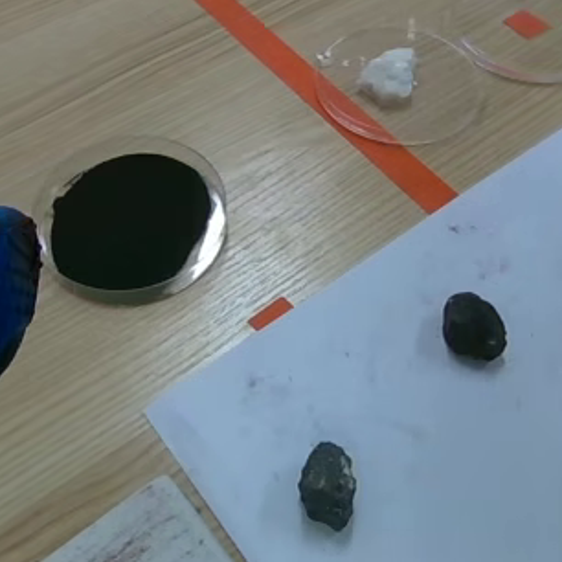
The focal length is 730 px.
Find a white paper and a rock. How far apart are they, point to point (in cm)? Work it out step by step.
White paper: pixel (551, 524), depth ≈ 26.1 cm
Rock: pixel (327, 483), depth ≈ 25.1 cm
Offset across the image ≈ 8.5 cm
Depth offset = 26.1 − 25.1 = 1.0 cm
Total distance = √(offset across the image² + depth offset²) = √(8.5² + 1.0²) = 8.6 cm
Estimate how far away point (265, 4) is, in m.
0.433
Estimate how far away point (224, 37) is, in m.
0.417
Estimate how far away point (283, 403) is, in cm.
28.8
